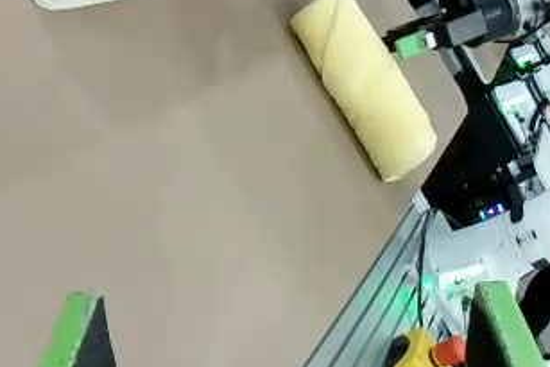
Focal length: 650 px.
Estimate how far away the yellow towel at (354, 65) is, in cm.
70.1
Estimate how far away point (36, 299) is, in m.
0.32
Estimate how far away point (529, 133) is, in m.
2.19
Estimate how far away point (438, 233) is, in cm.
114.0
